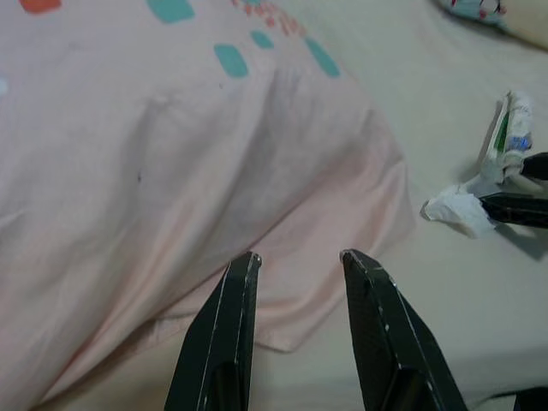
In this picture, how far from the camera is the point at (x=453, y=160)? 0.36 metres.
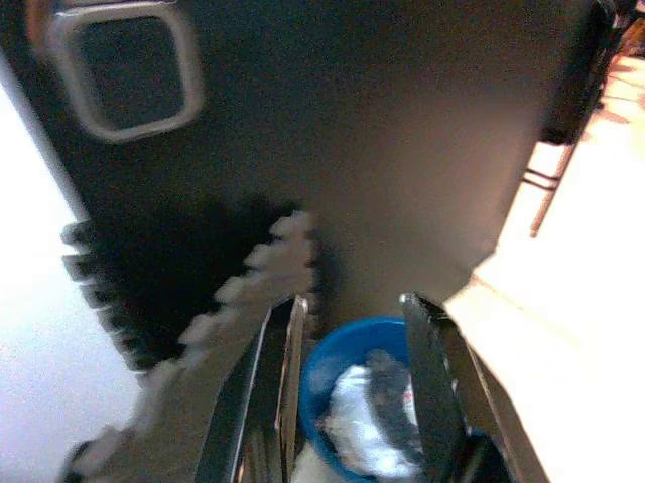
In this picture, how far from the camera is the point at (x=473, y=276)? 1.11 metres.
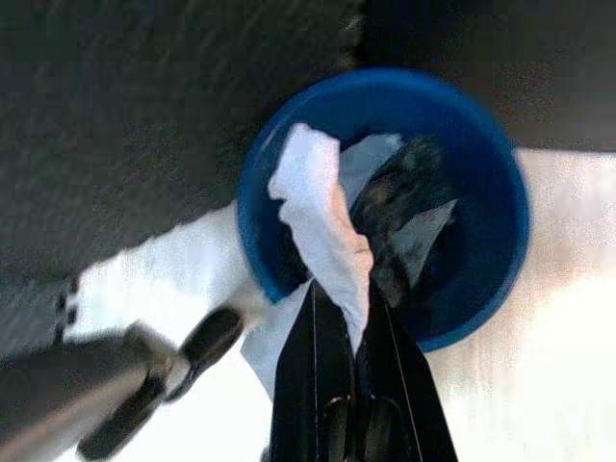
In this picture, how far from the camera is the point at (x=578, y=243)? 0.59 metres.
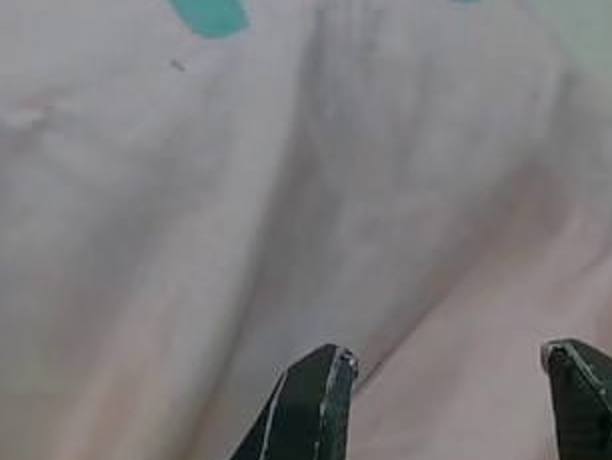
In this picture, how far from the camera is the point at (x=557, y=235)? 0.26 metres.
